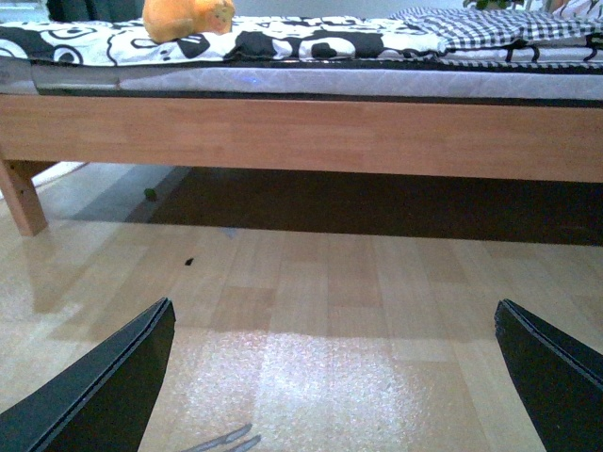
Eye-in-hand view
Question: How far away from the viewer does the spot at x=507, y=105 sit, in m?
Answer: Approximately 0.809 m

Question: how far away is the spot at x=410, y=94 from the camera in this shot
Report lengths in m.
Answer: Approximately 0.839 m

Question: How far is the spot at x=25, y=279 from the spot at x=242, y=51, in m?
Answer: Approximately 0.788 m

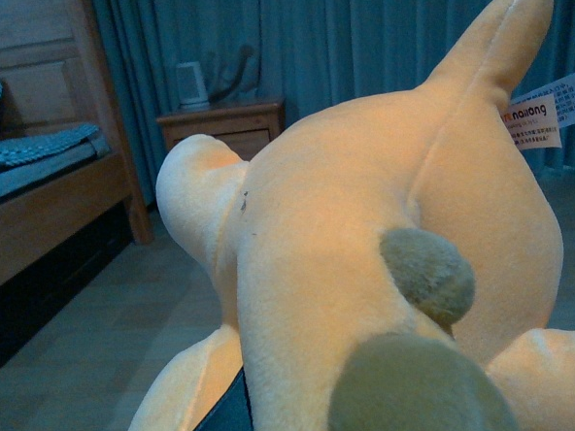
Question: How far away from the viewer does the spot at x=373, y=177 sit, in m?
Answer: Approximately 0.100 m

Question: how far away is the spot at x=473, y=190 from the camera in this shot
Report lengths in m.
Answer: Approximately 0.124 m

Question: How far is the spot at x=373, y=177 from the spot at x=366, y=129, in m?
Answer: Approximately 0.028 m

